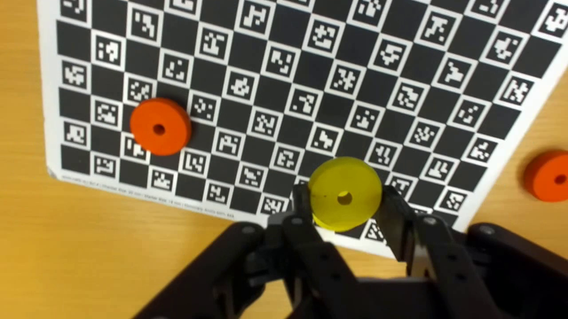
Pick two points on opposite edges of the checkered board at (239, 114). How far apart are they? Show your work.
Physical size ≈ 30.9 cm
Edge pixels: (44, 114), (536, 114)
Size in pixels = 536 − 44 = 492 px
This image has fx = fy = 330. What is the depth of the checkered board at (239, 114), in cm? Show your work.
Distance = focal length × physical size / size in pixels = 330 × 30.9 / 492 = 20.7 cm
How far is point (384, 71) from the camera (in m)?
0.19
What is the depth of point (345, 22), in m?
0.18
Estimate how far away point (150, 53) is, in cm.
19.2
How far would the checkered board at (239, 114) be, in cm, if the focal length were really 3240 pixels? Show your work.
Distance = focal length × physical size / size in pixels = 3240 × 30.9 / 492 = 203.5 cm
